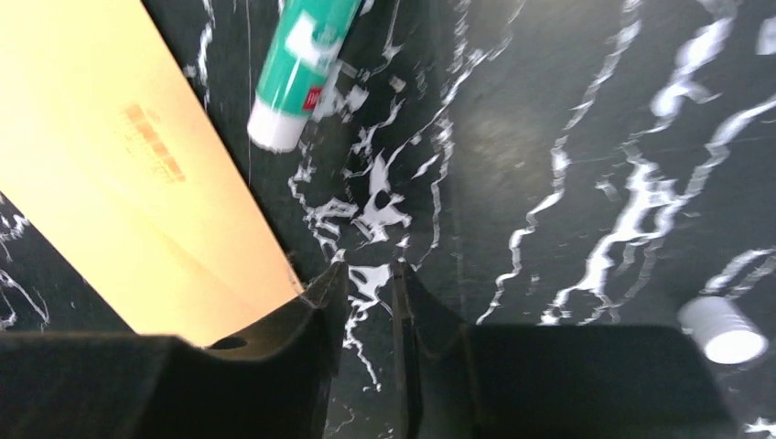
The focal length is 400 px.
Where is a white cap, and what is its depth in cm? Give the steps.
Pixel: (275, 128)
Edges: (249, 119), (299, 138)
Span in pixels = sqrt((299 - 249)**2 + (138 - 119)**2) = 53 px
True span ~ 1.7 cm
Distance from the camera = focal length * true span / span in pixels = 400 * 1.7 / 53 = 12.8 cm
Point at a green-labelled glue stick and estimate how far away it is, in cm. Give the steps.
Pixel: (316, 20)
Edges: (268, 55), (325, 80)
Span in pixels = sqrt((325 - 268)**2 + (80 - 55)**2) = 62 px
True span ~ 1.8 cm
Distance from the camera = focal length * true span / span in pixels = 400 * 1.8 / 62 = 11.6 cm
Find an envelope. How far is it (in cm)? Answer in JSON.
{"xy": [122, 182], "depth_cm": 16.4}
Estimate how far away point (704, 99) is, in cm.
13.0
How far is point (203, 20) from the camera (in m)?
0.129
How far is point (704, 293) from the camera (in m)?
0.174
